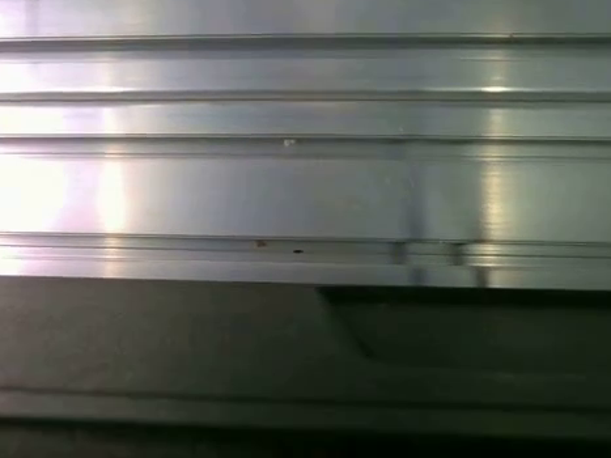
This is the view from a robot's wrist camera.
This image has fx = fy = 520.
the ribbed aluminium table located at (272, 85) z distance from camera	192mm
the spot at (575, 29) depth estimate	190mm
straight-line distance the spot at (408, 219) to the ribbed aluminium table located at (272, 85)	72mm
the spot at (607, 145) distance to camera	199mm
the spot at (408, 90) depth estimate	193mm
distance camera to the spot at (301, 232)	201mm
